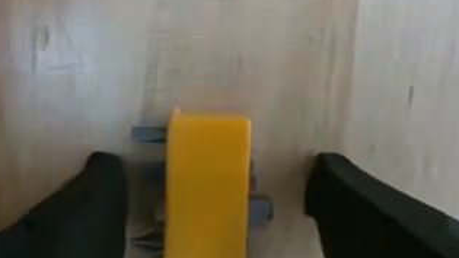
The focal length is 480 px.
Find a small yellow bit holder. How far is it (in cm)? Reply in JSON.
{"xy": [204, 228], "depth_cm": 9.4}
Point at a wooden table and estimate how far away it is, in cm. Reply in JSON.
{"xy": [455, 15], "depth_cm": 10.0}
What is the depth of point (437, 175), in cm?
10.1
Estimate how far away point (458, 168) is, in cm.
10.1
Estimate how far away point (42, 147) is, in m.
0.10
